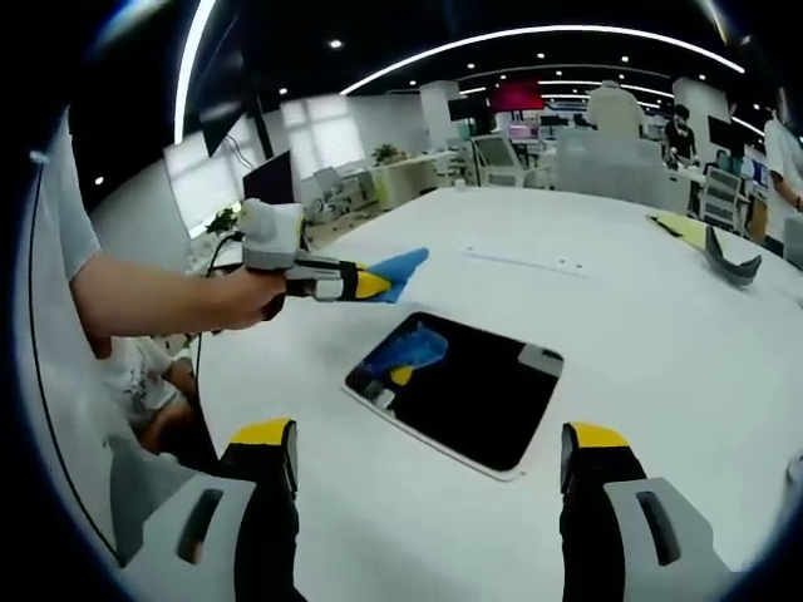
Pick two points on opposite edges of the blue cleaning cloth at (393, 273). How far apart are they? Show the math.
Actual size ≈ 4.4 cm
Endpoints: (379, 263), (407, 283)
Apparent size = √((407 − 379)² + (283 − 263)²) = 34 px
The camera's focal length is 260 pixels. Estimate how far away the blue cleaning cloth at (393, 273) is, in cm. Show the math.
Depth = focal length × actual size / apparent size = 260 × 4.4 / 34 = 33.6 cm
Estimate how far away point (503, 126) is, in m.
2.438
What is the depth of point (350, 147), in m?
4.385
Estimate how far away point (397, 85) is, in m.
4.432
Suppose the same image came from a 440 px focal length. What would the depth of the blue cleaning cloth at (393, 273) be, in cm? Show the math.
Depth = focal length × actual size / apparent size = 440 × 4.4 / 34 = 56.9 cm
